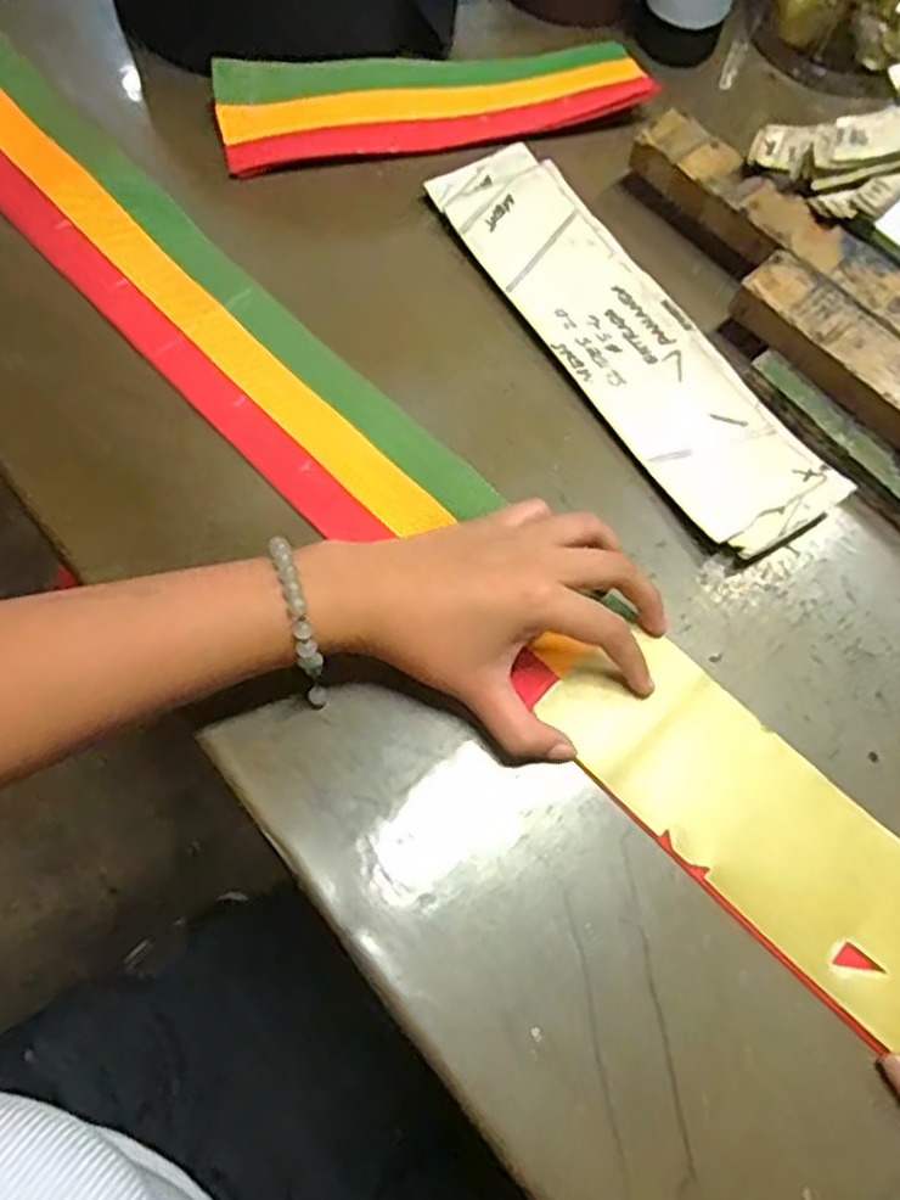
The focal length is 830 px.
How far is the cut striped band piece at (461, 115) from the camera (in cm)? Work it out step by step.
Edge pixels: (214, 115), (657, 92)
Actual size: about 28.3 cm
Size in the image = sqrt((657 - 214)^2 + (115 - 92)^2) = 444 px
Depth = focal length * actual size / size in the image = 830 * 28.3 / 444 = 52.9 cm
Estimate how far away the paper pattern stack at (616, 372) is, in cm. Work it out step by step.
Edge pixels: (460, 168), (798, 531)
Actual size: about 28.1 cm
Size in the image = sqrt((798 - 460)^2 + (531 - 168)^2) = 496 px
Depth = focal length * actual size / size in the image = 830 * 28.1 / 496 = 47.0 cm
